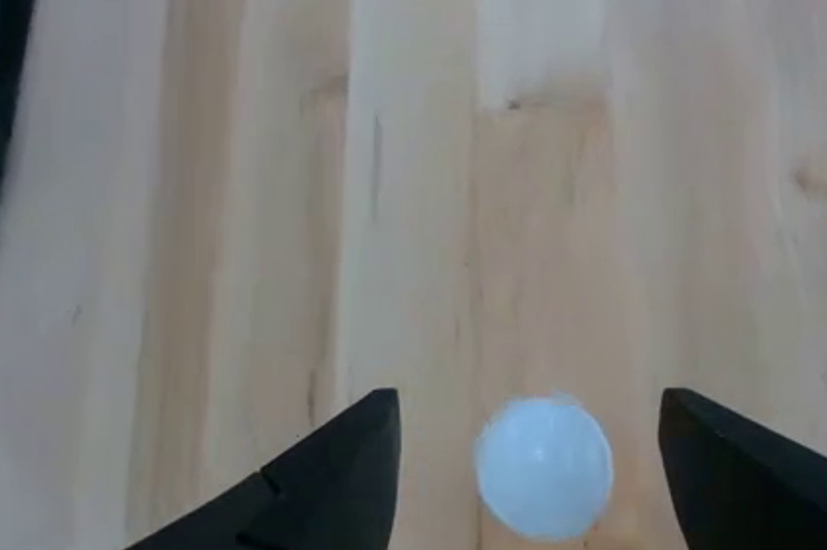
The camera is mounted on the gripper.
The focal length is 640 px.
EE-frame vertical error the white-capped bottle at x=545, y=469 ... 1.5 centimeters down.
approach-axis distance from fingertips to the white-capped bottle at x=545, y=469 ... 0.7 centimeters.
